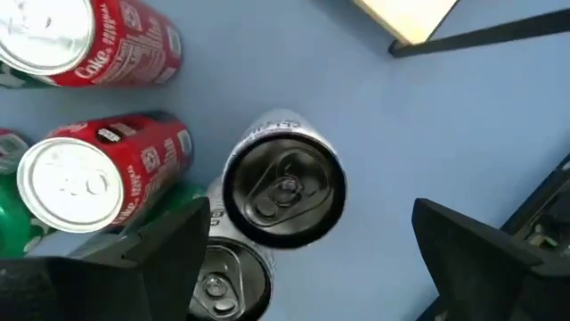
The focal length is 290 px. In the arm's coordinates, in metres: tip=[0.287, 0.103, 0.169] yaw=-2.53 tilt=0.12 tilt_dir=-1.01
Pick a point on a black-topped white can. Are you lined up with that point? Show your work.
Black-topped white can: at (282, 192)
Going straight down, the gripper lands at: (311, 191)
Error right in the image ~ -0.014 m
Error up in the image ~ 0.000 m
Image right, in the arm's axes = (cos(yaw), sin(yaw)) = (cos(-2.53), sin(-2.53)) = (-0.819, -0.574)
Image up, in the arm's axes = (-sin(yaw), cos(yaw)) = (0.574, -0.819)
Move = error right * image right + error up * image up = -0.014 * (-0.819, -0.574) + 0.000 * (0.574, -0.819) = (0.011, 0.008) m
Target = tip + move = (0.287, 0.103) + (0.011, 0.008) = (0.298, 0.111) m
Length of the move = sqrt(0.011**2 + 0.008**2) = 0.014 m
Lined up (within 0.02 m)? 0.014 < 0.02, so yes
